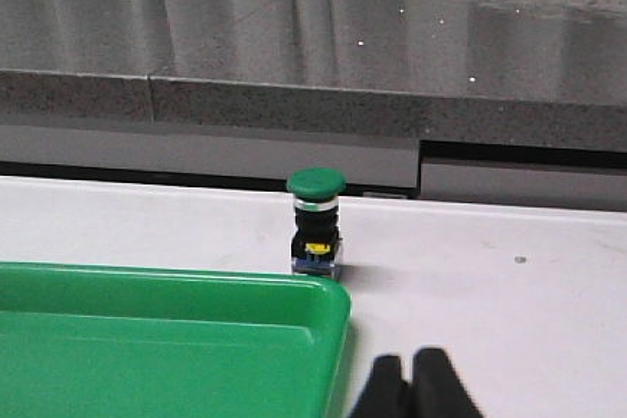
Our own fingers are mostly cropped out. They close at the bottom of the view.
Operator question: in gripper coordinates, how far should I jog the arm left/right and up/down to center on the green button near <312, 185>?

6 centimeters left and 7 centimeters down

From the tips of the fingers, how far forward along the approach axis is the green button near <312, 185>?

34 centimeters

